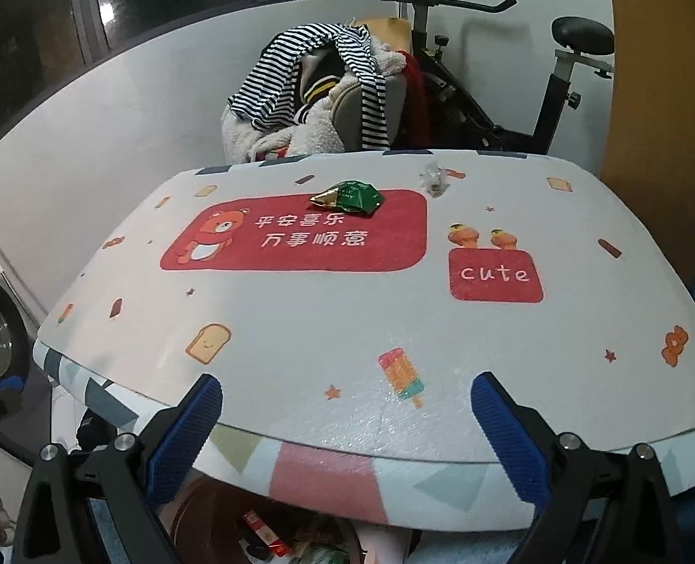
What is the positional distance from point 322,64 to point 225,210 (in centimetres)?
57.5

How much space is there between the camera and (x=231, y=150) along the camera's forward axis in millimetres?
950

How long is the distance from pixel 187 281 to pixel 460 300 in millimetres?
318

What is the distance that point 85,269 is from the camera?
1.484ft

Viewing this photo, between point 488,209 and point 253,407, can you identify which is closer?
point 253,407

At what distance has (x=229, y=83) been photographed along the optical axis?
957mm

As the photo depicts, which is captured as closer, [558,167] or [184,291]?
[184,291]

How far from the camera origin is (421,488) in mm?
163

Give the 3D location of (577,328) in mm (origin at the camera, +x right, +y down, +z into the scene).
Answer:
(202, 39, 217)

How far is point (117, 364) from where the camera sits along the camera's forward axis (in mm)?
274

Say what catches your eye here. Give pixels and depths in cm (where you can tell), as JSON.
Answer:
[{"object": "small clear plastic scrap", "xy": [434, 178]}, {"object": "table", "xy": [327, 321], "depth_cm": 27.5}, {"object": "exercise bike", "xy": [548, 117], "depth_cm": 69.0}, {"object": "brown bin", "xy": [195, 527], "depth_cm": 29.8}]

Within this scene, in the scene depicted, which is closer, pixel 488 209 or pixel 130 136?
pixel 488 209

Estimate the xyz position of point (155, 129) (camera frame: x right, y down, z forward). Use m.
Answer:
(-0.711, -0.574, 0.891)

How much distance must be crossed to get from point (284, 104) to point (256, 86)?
0.490 feet

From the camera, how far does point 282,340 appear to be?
0.267 metres

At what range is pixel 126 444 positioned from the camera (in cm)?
6.0

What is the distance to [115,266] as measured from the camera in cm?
42.9

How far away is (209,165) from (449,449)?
1249 mm
